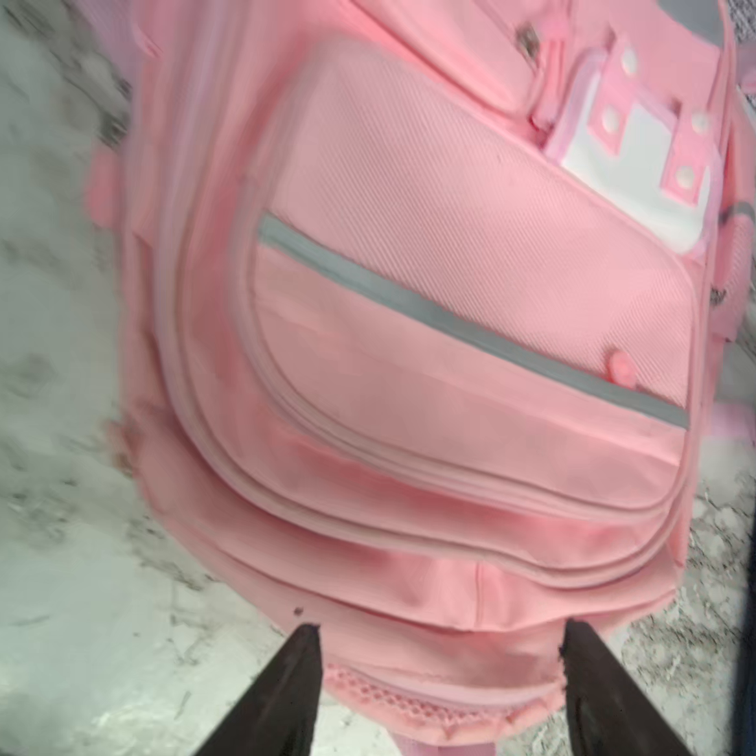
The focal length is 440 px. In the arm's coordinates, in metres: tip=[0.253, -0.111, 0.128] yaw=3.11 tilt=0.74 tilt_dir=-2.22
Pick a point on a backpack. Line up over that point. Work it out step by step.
Backpack: at (429, 212)
Going straight down, the gripper lands at: (347, 569)
Error right in the image ≈ 0.024 m
Error up in the image ≈ 0.119 m
Image right, in the arm's axes = (cos(yaw), sin(yaw)) = (cos(3.11), sin(3.11)) = (-1.000, 0.032)
Image up, in the arm's axes = (-sin(yaw), cos(yaw)) = (-0.032, -1.000)
Move = error right * image right + error up * image up = 0.024 * (-1.000, 0.032) + 0.119 * (-0.032, -1.000) = (-0.028, -0.118) m
Goal = tip + move = (0.253, -0.111) + (-0.028, -0.118) = (0.225, -0.229) m
Length of the move = sqrt((-0.028)^2 + (-0.118)^2) = 0.121 m
Lined up already (within 0.02 m)? 0.121 >= 0.02, so no
